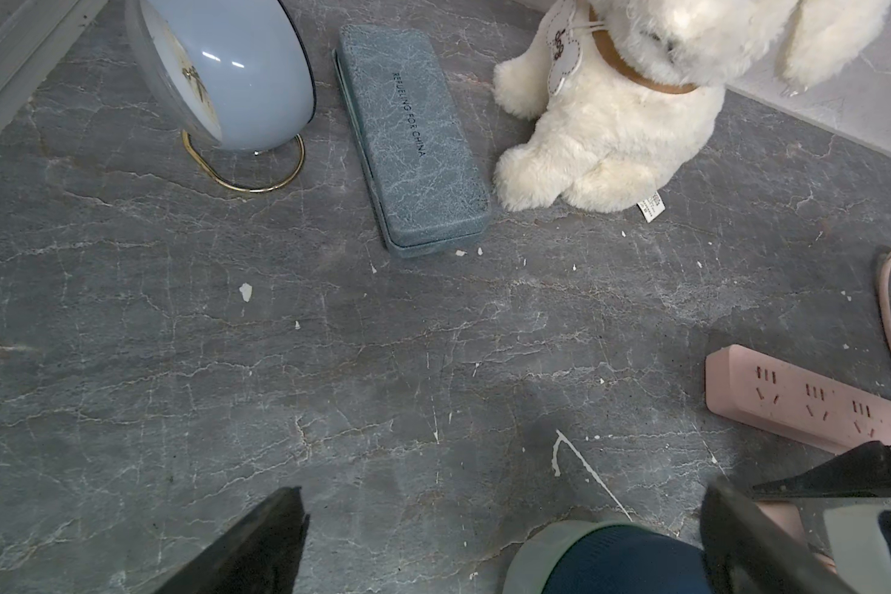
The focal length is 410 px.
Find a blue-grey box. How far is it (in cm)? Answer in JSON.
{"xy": [427, 190], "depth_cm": 25.2}
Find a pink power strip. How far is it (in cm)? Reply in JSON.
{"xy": [759, 391], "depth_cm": 27.9}
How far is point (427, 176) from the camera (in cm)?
25.6
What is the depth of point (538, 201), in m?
0.295
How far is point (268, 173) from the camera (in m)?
0.262
